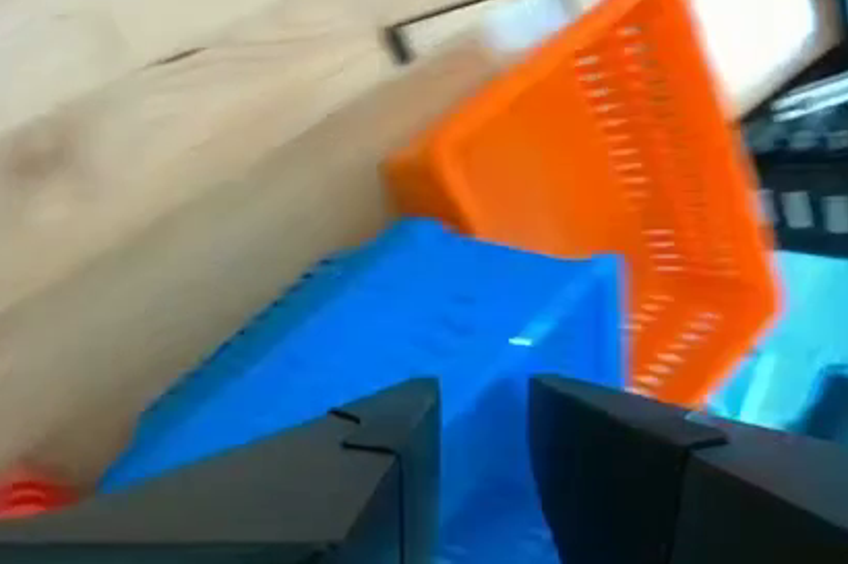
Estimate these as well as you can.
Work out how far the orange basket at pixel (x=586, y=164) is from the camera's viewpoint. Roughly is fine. ~29 centimetres
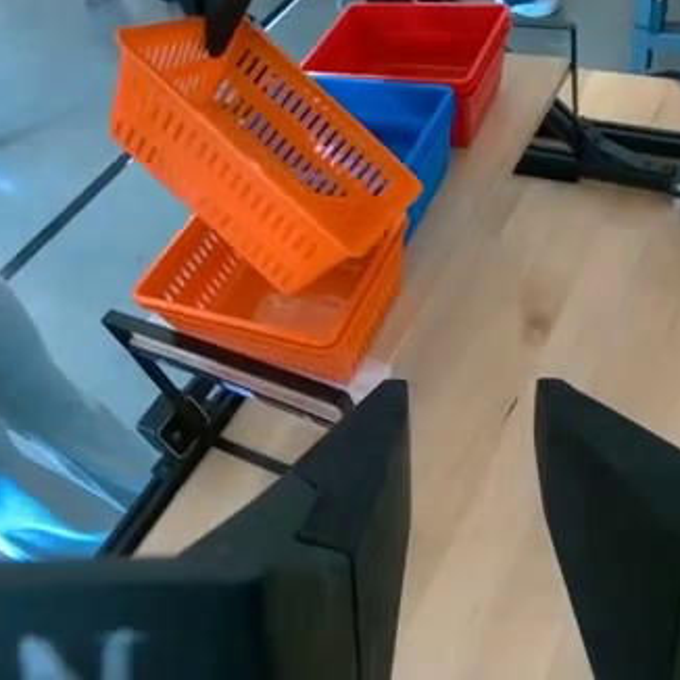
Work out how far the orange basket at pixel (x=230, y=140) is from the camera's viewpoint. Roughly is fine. ~32 centimetres
